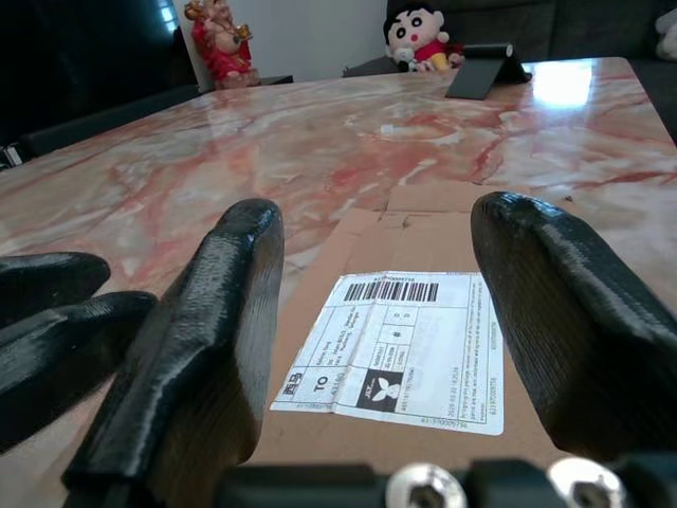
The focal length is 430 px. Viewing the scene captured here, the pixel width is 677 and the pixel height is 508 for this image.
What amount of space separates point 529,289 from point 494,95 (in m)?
0.612

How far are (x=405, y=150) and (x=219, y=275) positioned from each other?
0.425 meters

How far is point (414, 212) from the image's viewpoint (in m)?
0.338

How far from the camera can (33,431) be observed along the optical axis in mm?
107

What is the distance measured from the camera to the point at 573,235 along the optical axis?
2.70 inches

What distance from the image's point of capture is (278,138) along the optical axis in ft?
1.955

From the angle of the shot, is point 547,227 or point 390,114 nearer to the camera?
point 547,227

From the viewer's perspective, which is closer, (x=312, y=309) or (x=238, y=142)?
(x=312, y=309)

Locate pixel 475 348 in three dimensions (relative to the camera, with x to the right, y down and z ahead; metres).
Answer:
(0.064, 0.048, 0.199)

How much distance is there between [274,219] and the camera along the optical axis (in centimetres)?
9.2

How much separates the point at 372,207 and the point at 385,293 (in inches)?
4.85

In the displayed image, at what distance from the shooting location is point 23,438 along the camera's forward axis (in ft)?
0.348

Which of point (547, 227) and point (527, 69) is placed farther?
point (527, 69)

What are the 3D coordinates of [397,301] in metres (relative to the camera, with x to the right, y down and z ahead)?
(0.033, 0.031, 0.241)

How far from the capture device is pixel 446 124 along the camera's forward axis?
20.66 inches

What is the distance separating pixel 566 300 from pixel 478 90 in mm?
613

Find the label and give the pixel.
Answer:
(406, 350)

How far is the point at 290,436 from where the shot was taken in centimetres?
18.1
